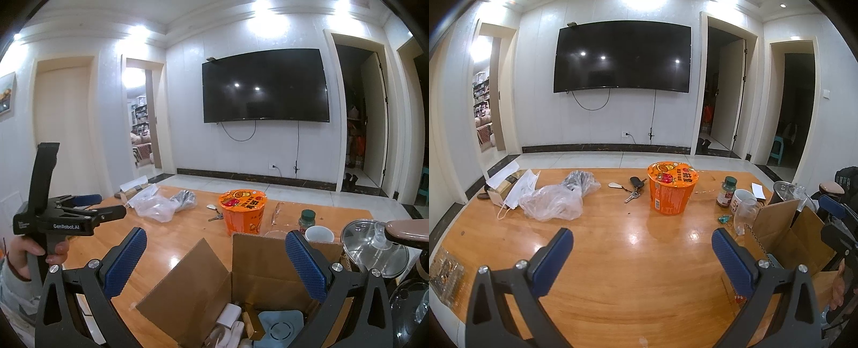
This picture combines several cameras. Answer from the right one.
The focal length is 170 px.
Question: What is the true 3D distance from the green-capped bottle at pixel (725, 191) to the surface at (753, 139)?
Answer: Around 85.4 in.

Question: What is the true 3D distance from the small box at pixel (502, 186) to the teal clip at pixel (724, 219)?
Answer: Around 27.5 in.

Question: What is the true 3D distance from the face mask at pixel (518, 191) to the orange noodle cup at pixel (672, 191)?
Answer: Around 19.3 in.

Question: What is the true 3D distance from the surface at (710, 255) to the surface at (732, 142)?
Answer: Around 101.1 in.

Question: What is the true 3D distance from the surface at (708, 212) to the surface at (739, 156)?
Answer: Around 89.7 in.

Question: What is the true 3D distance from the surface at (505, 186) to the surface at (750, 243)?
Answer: Around 24.9 in.

